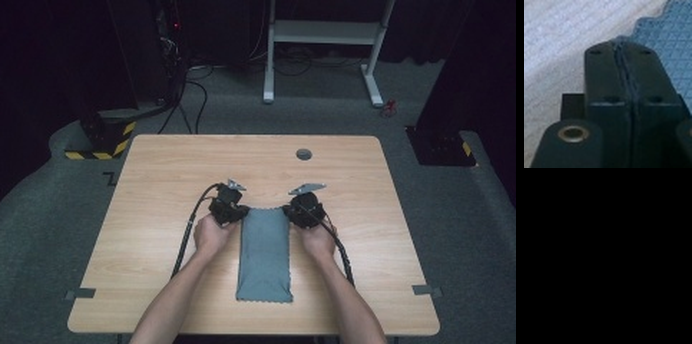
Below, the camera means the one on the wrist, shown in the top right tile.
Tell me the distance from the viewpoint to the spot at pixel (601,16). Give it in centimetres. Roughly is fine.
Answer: 13 cm
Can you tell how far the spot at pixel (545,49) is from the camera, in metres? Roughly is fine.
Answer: 0.12 m
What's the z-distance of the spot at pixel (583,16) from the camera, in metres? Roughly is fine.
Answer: 0.12 m
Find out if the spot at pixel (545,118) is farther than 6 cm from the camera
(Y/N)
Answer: Y
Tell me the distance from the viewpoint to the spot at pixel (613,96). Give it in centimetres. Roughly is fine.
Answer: 8 cm
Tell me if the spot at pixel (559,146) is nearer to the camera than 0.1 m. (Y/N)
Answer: Y
